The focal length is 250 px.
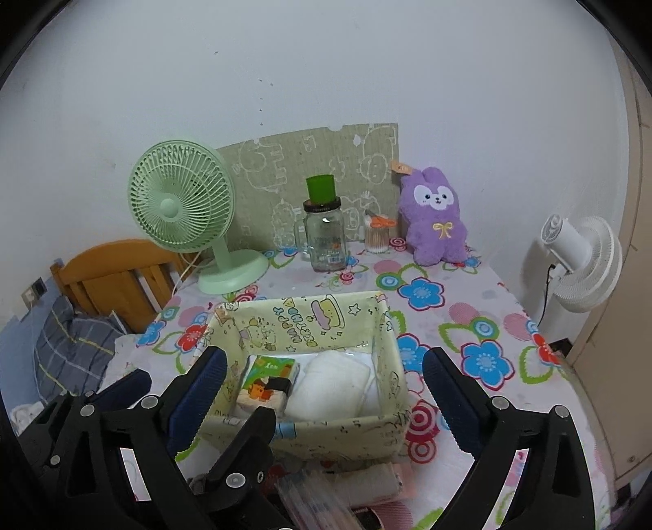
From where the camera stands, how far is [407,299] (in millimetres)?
398

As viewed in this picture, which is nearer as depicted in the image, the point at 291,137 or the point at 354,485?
the point at 354,485

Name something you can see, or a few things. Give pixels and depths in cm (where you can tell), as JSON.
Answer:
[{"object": "green tissue pack", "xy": [267, 381], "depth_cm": 25.9}, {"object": "green desk fan", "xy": [183, 208], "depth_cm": 34.8}, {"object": "white fan", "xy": [578, 256]}, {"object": "green cup", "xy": [320, 189], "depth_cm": 42.7}, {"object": "white folded cloth", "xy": [330, 389], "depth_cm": 24.0}, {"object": "purple plush bunny", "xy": [436, 215], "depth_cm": 44.9}]

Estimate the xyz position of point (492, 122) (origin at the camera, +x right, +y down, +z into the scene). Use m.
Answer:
(0.414, -0.385, 0.422)

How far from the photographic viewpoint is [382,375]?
223 millimetres

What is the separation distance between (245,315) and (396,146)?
47.1cm

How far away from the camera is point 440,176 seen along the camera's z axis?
0.482 metres

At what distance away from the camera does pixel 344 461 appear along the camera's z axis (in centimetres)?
19.9

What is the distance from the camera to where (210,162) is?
0.332m

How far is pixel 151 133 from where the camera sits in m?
0.458

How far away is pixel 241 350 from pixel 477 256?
1.633 feet

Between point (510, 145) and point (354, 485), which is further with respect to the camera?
point (510, 145)

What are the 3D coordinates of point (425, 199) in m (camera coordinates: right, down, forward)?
(0.204, -0.160, 0.460)

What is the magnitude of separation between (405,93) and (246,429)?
0.611 metres

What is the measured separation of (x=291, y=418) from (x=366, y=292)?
15.5 centimetres

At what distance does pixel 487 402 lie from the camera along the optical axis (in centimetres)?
6.5

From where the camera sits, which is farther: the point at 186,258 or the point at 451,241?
the point at 186,258

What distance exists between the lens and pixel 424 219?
0.458 metres
